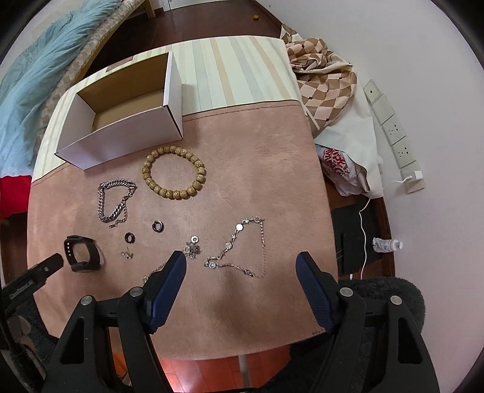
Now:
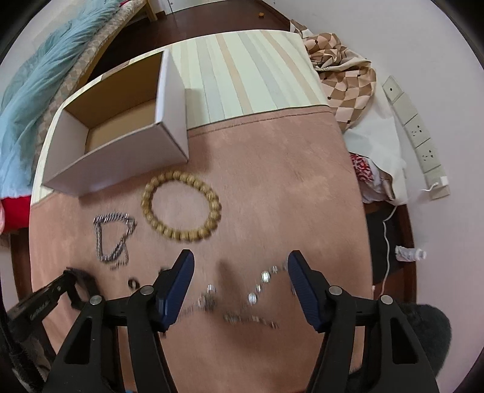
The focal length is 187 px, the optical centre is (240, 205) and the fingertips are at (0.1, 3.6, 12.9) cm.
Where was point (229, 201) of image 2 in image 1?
[212, 169]
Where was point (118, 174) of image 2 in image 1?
[122, 149]
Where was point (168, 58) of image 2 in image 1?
[172, 59]
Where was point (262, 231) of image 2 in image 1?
[236, 191]
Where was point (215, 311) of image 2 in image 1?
[197, 258]
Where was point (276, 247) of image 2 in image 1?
[248, 204]
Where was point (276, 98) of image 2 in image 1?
[255, 94]
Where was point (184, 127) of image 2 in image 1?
[180, 113]
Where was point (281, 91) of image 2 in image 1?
[260, 89]
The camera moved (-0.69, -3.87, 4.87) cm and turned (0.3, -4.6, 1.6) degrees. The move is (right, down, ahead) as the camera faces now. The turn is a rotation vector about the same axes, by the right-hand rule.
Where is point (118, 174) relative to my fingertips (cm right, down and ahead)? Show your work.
Same point in image 1: (122, 149)
Lens distortion: too large to triangulate
Depth: about 16.8 cm
Right of the camera: about -13.1 cm
Down from the camera: about -3.4 cm
From the fingertips = (right, down, depth) - fingertips = (-13.1, -3.4, 16.8) - (0.1, 3.6, 12.9) = (-13.2, -7.0, 3.9) cm
Between the fingers? no
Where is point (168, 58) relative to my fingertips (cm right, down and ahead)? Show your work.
Same point in image 1: (172, 59)
Lens distortion: too large to triangulate
Depth: about 13.5 cm
Right of the camera: about -7.4 cm
Down from the camera: about -14.9 cm
From the fingertips = (right, down, depth) - fingertips = (-7.4, -14.9, 13.5) - (0.1, 3.6, 12.9) = (-7.5, -18.5, 0.6) cm
Between the fingers? no
